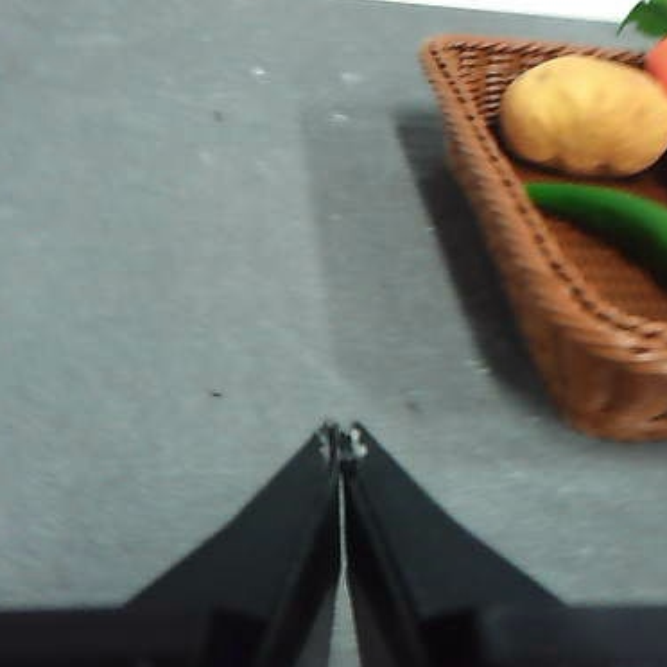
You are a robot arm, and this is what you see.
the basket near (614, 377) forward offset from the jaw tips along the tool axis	0.124 m.
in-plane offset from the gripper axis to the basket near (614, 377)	0.089 m right and 0.049 m down.
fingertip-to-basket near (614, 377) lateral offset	0.089 m right.
